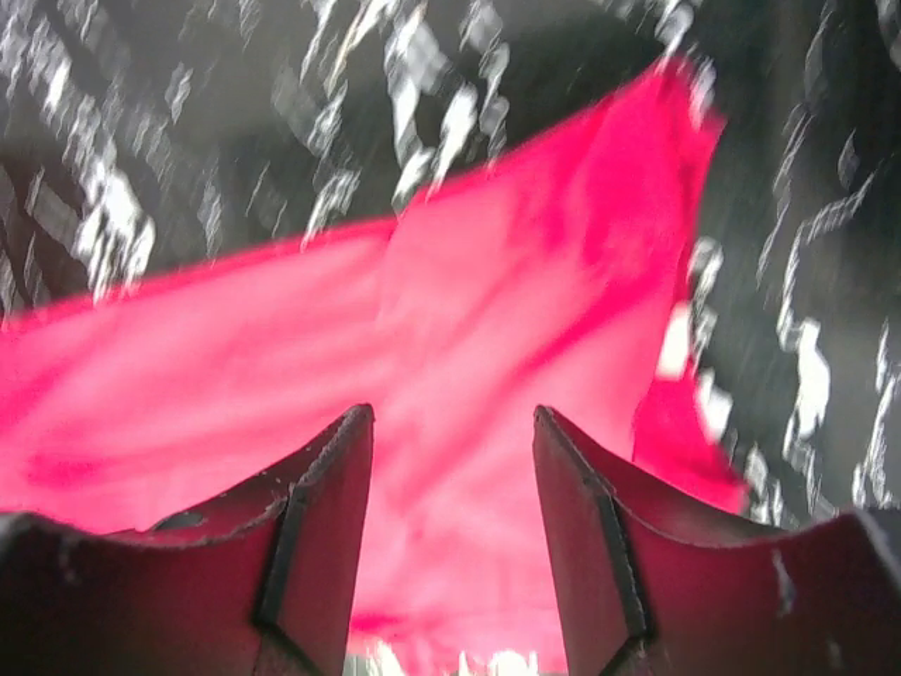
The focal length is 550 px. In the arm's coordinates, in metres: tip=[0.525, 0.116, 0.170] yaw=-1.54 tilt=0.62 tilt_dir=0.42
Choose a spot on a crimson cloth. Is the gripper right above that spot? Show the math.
Crimson cloth: at (524, 285)
Spot straight below the gripper: (528, 294)
Gap right in the picture ≈ -0.002 m
Gap up in the picture ≈ 0.005 m
Picture right, in the arm's axes = (cos(yaw), sin(yaw)) = (cos(-1.54), sin(-1.54)) = (0.031, -1.000)
Picture up, in the arm's axes = (-sin(yaw), cos(yaw)) = (1.000, 0.031)
Move = gap right * picture right + gap up * picture up = -0.002 * (0.031, -1.000) + 0.005 * (1.000, 0.031) = (0.005, 0.002) m
Target = tip + move = (0.525, 0.116) + (0.005, 0.002) = (0.530, 0.118) m
Length of the move = sqrt(0.005^2 + 0.002^2) = 0.005 m
Lined up (within 0.02 m)? 0.005 < 0.02, so yes
